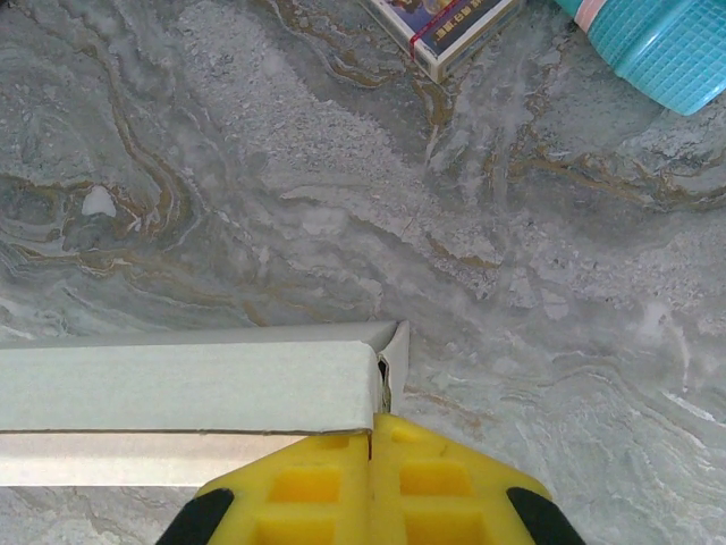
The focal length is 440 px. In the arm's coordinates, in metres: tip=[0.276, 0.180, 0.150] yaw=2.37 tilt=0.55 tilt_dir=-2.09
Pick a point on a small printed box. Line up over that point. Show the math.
Small printed box: pixel (442, 33)
Going straight down, the gripper lands at: (408, 366)
Gap right in the picture: about 0.023 m
Gap up in the picture: about 0.161 m
Picture right, in the arm's axes = (cos(yaw), sin(yaw)) = (cos(2.37), sin(2.37)) = (-0.717, 0.697)
Picture up, in the arm's axes = (-sin(yaw), cos(yaw)) = (-0.697, -0.717)
Move = gap right * picture right + gap up * picture up = 0.023 * (-0.717, 0.697) + 0.161 * (-0.697, -0.717) = (-0.129, -0.099) m
Target = tip + move = (0.276, 0.180) + (-0.129, -0.099) = (0.147, 0.081) m
Distance to move = sqrt((-0.129)^2 + (-0.099)^2) = 0.163 m
Lined up already (within 0.02 m)? 0.163 >= 0.02, so no
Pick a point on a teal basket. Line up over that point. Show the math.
Teal basket: pixel (664, 45)
Going straight down, the gripper lands at: (408, 366)
Gap right in the picture: about 0.113 m
Gap up in the picture: about 0.135 m
Picture right, in the arm's axes = (cos(yaw), sin(yaw)) = (cos(2.37), sin(2.37)) = (-0.717, 0.697)
Picture up, in the arm's axes = (-sin(yaw), cos(yaw)) = (-0.697, -0.717)
Move = gap right * picture right + gap up * picture up = 0.113 * (-0.717, 0.697) + 0.135 * (-0.697, -0.717) = (-0.175, -0.018) m
Target = tip + move = (0.276, 0.180) + (-0.175, -0.018) = (0.101, 0.162) m
Distance to move = sqrt((-0.175)^2 + (-0.018)^2) = 0.176 m
Lined up already (within 0.02 m)? 0.176 >= 0.02, so no
